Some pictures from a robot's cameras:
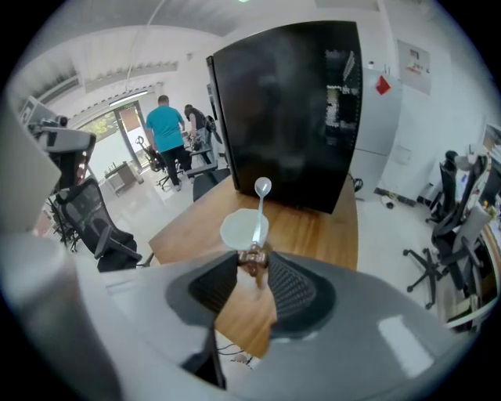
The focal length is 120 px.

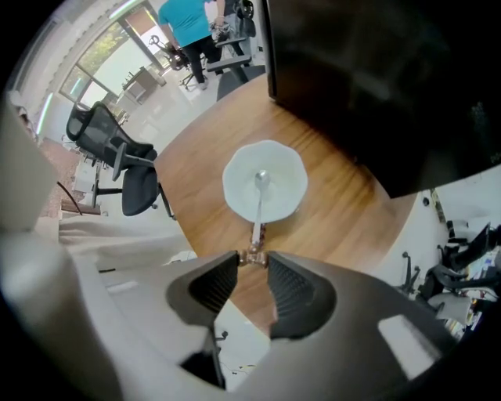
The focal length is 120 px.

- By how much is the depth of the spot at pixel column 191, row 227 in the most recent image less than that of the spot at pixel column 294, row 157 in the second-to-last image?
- 0.038 m
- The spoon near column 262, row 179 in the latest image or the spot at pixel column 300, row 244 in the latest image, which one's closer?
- the spoon near column 262, row 179 in the latest image
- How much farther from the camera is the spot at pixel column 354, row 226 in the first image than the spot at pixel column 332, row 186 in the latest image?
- 0.089 m
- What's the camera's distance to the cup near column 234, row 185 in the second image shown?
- roughly 0.150 m
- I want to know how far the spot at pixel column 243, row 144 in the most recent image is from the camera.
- roughly 0.248 m
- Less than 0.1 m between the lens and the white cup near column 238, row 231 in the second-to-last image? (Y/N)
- N
